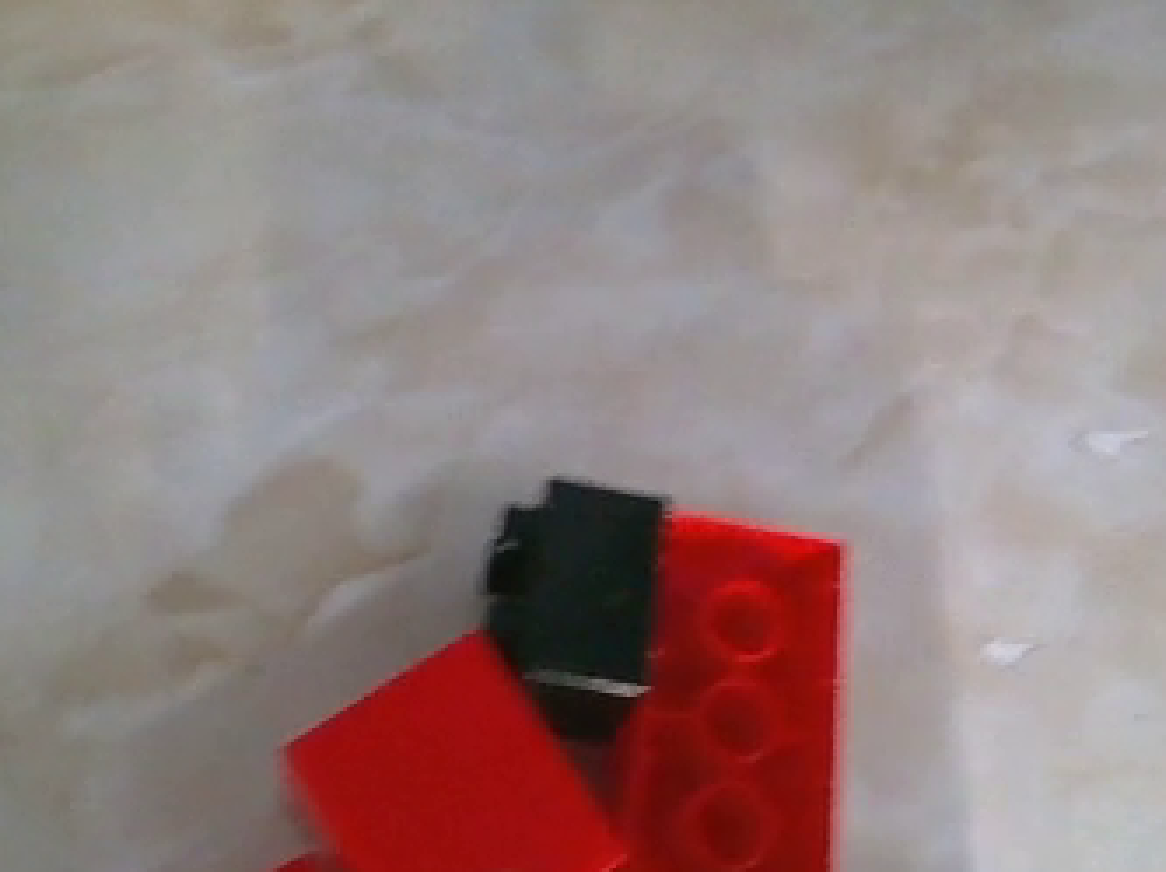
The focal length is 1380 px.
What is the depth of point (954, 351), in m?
0.275
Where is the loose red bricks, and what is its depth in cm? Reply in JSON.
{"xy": [730, 737], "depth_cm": 21.1}
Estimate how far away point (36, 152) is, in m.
0.249
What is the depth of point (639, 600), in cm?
20.4
